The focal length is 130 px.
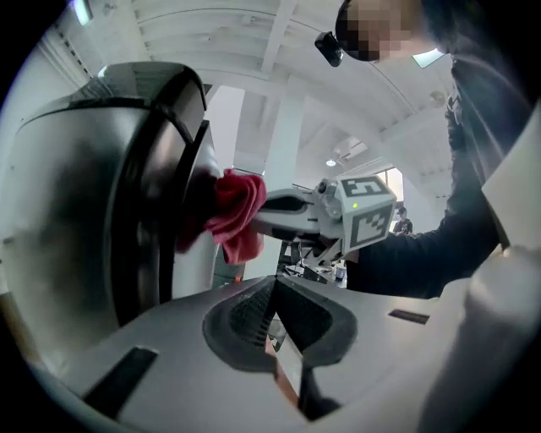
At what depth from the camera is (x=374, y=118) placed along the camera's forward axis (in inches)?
52.19

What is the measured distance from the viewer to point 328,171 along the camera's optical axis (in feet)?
22.893

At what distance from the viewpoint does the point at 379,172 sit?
5.035 m

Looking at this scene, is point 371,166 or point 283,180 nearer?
point 283,180

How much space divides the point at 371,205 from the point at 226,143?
114.72 inches

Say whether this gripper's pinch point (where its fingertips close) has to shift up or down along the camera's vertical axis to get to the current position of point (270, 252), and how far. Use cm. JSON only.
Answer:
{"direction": "down", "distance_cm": 23.6}

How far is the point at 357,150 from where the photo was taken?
5033mm

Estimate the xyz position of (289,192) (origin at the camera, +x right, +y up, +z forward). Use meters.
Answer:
(0.026, 0.035, 0.208)

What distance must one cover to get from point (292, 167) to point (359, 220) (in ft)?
3.131

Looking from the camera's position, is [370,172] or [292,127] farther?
[370,172]

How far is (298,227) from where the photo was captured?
0.154 meters

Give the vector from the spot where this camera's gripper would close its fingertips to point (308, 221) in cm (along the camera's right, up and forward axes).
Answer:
(3.8, 4.3, 5.2)

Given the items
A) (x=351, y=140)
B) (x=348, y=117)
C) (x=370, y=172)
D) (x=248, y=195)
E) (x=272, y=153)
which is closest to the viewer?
(x=248, y=195)

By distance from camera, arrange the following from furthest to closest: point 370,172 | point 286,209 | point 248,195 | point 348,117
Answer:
1. point 370,172
2. point 348,117
3. point 286,209
4. point 248,195

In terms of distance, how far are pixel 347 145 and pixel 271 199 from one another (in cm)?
652.6

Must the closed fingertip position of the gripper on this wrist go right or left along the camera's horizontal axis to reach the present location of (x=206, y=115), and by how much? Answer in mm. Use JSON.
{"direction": "left", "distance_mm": 759}

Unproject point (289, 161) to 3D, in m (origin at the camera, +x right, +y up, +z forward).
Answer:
(0.130, 0.427, 0.993)

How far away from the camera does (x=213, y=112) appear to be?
49.74 inches

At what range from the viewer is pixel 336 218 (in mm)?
150

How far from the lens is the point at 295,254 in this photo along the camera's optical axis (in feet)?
7.206

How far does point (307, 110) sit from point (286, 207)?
1.765m

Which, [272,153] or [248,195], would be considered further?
[272,153]

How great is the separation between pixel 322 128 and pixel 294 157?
4934 millimetres

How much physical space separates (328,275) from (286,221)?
3.571 ft

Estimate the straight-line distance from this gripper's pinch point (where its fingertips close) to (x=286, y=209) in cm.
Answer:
12.1

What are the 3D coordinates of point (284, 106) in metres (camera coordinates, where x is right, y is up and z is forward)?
(0.106, 1.046, 1.027)

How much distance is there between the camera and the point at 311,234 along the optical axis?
15.5 cm
